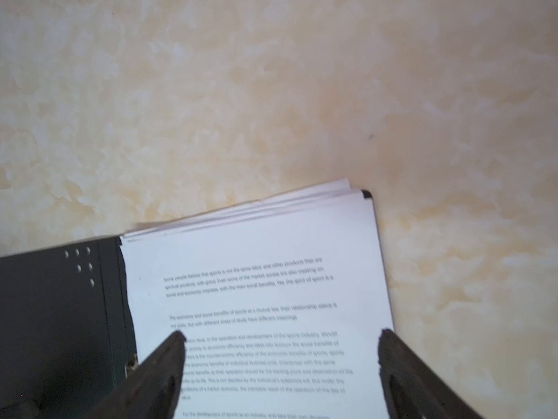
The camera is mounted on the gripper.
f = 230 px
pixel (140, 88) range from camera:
22.3 centimetres
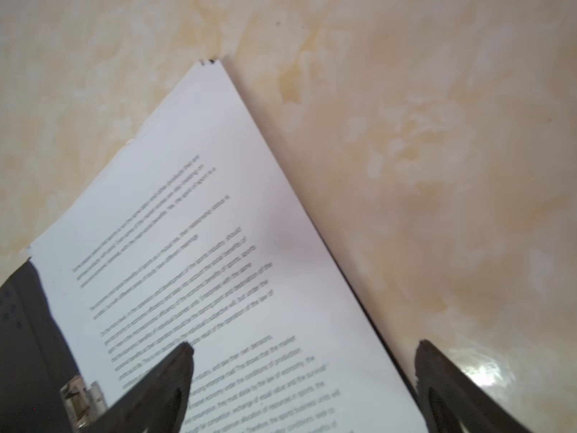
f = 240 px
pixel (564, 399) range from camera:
9.5 centimetres
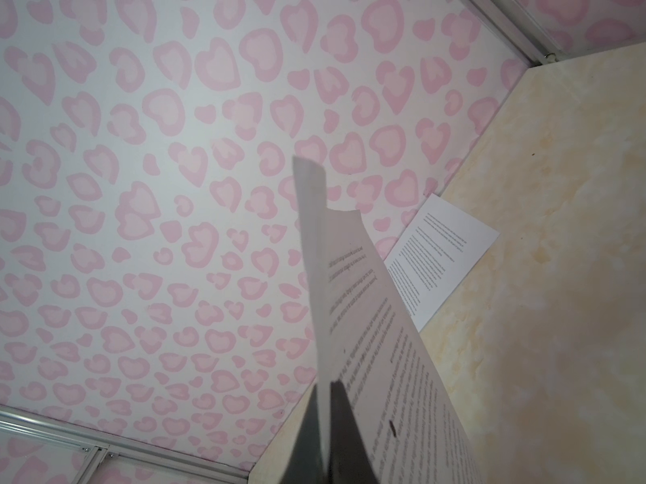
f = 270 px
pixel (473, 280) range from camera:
36.8 centimetres
